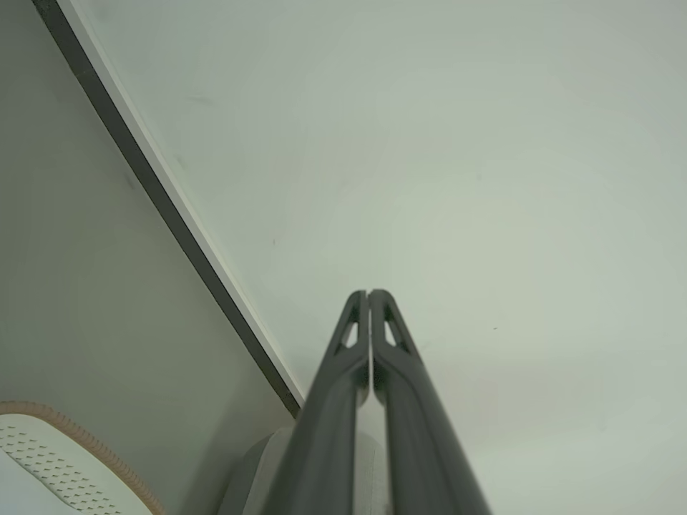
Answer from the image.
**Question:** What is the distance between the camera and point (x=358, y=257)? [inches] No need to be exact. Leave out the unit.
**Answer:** 28

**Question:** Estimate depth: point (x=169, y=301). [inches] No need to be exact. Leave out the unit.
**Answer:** 27

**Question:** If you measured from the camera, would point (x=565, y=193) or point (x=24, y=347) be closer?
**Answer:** point (x=24, y=347)

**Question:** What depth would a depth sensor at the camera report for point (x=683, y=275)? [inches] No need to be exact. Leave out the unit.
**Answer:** 25

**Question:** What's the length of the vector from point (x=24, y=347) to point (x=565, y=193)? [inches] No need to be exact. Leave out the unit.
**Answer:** 33

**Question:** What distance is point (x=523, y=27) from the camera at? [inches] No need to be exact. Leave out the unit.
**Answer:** 19

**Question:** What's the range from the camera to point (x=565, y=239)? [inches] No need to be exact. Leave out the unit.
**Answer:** 25

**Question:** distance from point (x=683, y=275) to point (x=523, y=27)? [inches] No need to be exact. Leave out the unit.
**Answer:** 22

